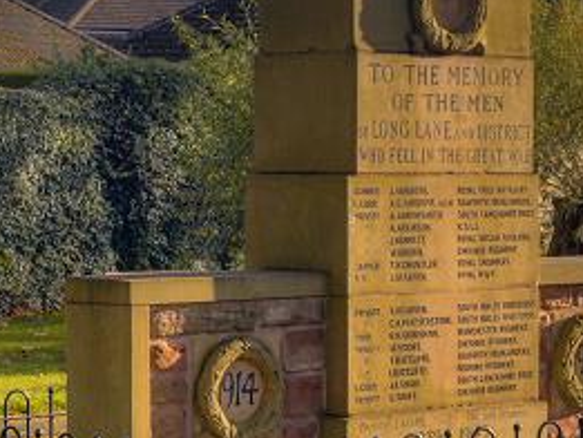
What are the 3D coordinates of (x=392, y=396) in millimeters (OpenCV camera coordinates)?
(528, 933, 11620)

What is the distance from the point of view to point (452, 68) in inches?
462

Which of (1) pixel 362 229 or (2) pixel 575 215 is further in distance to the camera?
(2) pixel 575 215

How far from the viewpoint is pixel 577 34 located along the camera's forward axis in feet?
77.9

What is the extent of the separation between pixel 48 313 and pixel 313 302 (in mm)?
19088

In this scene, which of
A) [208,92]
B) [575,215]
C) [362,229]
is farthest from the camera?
[208,92]

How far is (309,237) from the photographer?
11514 mm

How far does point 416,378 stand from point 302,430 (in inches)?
28.4

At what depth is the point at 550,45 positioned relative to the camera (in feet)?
78.2

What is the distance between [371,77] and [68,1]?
52154 mm

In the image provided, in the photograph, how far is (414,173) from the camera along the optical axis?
1157 cm

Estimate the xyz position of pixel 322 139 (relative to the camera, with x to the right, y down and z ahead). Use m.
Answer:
(0.16, -0.41, 11.47)

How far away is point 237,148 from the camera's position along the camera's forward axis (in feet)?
84.3

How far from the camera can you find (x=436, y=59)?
11.7 meters

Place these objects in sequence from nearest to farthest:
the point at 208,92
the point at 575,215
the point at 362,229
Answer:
the point at 362,229
the point at 575,215
the point at 208,92

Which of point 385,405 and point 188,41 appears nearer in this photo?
point 385,405

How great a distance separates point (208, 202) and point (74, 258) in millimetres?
3016

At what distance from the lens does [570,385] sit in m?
12.6

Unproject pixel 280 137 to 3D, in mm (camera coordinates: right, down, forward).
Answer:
(-58, -429, 11687)

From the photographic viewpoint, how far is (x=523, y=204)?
12.1 metres

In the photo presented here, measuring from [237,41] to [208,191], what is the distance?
6.25 feet

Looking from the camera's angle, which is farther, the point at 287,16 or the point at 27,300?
the point at 27,300

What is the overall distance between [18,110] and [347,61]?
18.7 meters
